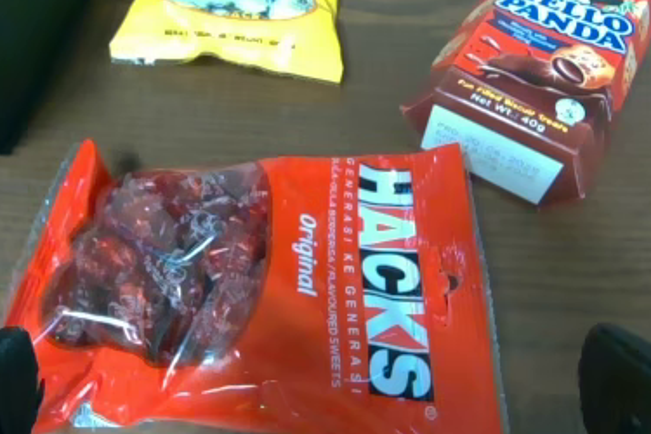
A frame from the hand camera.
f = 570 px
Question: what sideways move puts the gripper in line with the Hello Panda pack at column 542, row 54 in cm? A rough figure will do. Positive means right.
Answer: +10

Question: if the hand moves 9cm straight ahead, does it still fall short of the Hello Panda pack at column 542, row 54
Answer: Yes

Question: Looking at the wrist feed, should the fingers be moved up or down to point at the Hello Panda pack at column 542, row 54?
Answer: up

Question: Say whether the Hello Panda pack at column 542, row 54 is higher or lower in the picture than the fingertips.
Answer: Higher

